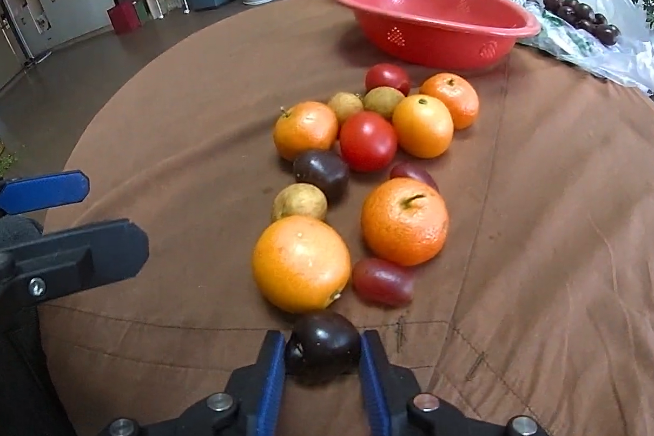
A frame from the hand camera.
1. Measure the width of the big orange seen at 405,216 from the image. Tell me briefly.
Just about 3.8 cm.
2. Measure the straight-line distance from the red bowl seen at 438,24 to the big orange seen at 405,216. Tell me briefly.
Around 15.8 cm.
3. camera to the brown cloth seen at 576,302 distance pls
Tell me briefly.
It's 12.7 cm away.
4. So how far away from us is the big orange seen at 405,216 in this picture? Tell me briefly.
Maybe 13.0 cm.
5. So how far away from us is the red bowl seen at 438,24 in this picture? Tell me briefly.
Maybe 17.7 cm.
